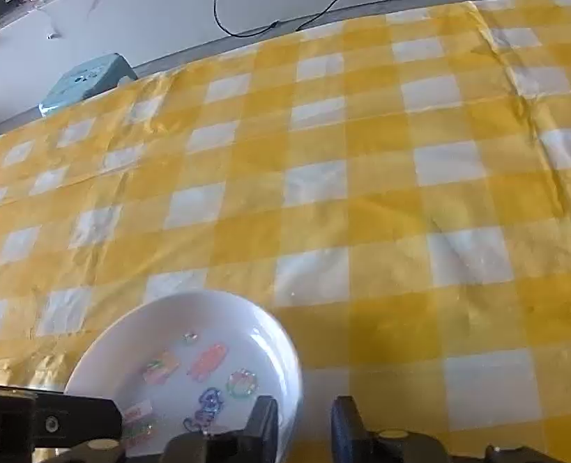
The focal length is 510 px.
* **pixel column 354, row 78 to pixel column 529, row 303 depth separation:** 130 millimetres
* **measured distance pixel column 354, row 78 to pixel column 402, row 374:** 193 millimetres
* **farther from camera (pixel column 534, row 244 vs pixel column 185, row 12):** pixel column 185, row 12
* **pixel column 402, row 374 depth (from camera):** 169 millimetres
